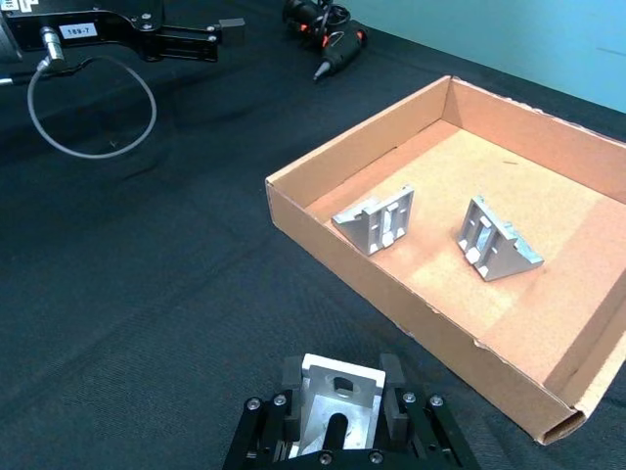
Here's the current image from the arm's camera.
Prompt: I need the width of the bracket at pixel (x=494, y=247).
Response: The bracket at pixel (x=494, y=247): about 4.5 cm.

